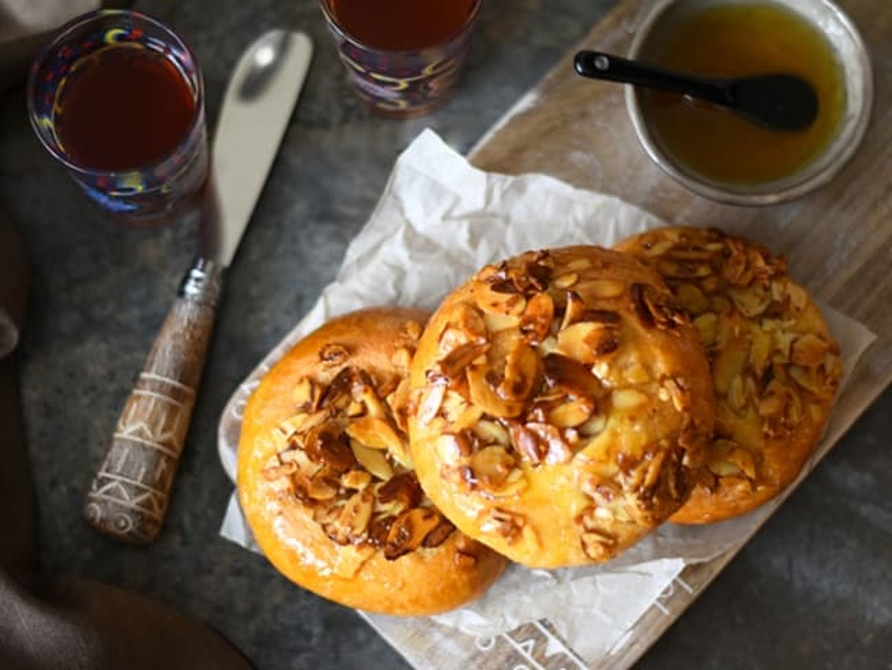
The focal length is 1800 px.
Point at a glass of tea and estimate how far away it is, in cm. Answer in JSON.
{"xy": [124, 114], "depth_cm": 64.1}
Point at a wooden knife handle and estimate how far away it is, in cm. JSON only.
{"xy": [155, 418], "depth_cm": 63.9}
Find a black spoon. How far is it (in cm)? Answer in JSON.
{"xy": [719, 92], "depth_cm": 61.8}
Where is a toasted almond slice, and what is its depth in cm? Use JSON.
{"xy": [411, 532], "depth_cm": 57.9}
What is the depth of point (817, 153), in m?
0.62
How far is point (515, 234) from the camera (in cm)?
63.8
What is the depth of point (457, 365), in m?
0.54
